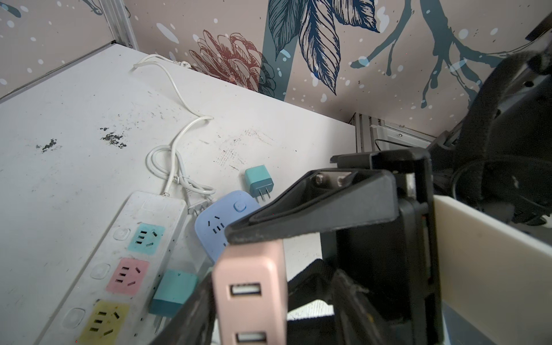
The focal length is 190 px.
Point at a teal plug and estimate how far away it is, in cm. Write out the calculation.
Pixel: (258, 179)
Opposite edges: (247, 186), (271, 179)
Apparent size = √((271 - 247)² + (186 - 179)²) = 25 px
Actual size ≈ 4.5 cm
Depth = focal length × actual size / apparent size = 190 × 4.5 / 25 = 34.2 cm
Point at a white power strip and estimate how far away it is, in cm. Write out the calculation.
Pixel: (134, 262)
Opposite edges: (91, 259), (152, 296)
Apparent size = √((152 - 91)² + (296 - 259)²) = 71 px
Actual size ≈ 8.4 cm
Depth = focal length × actual size / apparent size = 190 × 8.4 / 71 = 22.5 cm
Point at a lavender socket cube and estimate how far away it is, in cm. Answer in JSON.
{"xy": [220, 221], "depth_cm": 28.7}
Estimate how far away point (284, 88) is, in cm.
57.9
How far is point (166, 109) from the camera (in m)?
0.436
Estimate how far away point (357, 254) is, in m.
0.123
